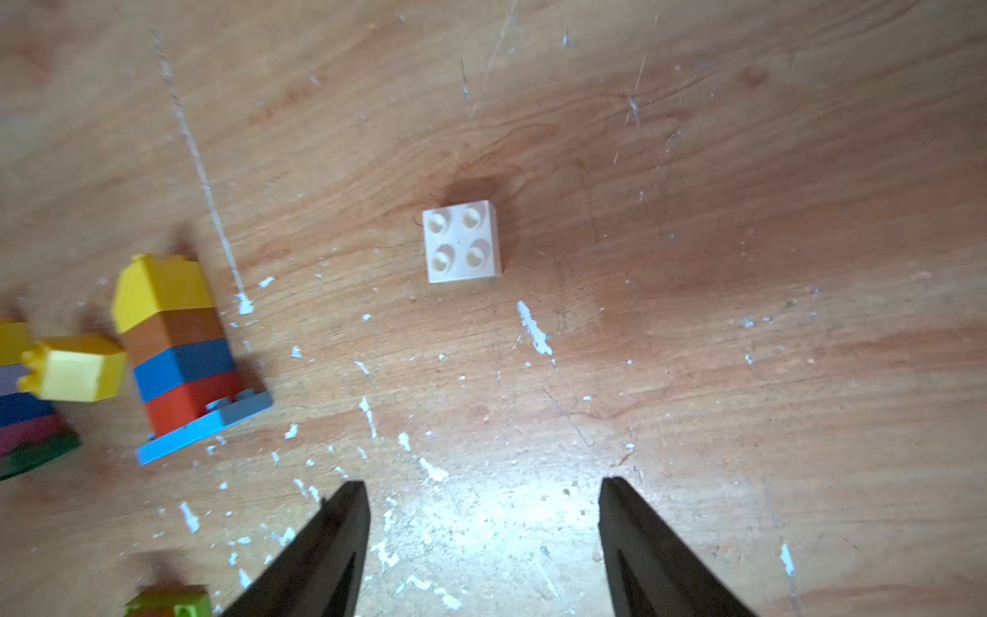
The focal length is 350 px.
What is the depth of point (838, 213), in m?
0.14
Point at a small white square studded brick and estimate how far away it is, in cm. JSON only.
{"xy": [460, 228], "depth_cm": 15.8}
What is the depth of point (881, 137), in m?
0.14
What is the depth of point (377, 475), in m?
0.20
